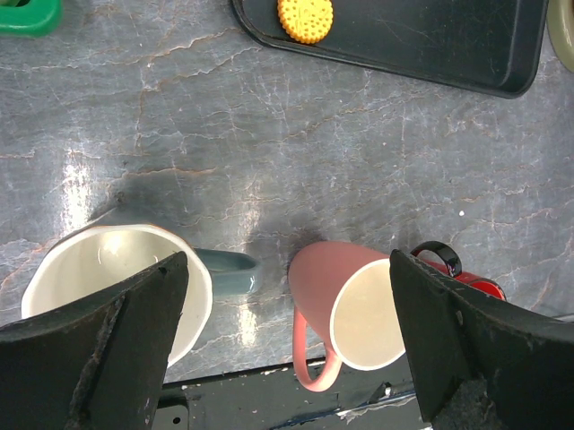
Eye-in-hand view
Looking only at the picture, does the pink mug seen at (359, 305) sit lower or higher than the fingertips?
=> The pink mug seen at (359, 305) is lower in the picture.
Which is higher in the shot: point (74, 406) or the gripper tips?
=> In the shot, the gripper tips appear higher than point (74, 406).
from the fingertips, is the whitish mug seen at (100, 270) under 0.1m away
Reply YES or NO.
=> NO
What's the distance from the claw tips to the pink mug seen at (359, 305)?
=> Measured at the fingertips, my distance to the pink mug seen at (359, 305) is 0.16m.
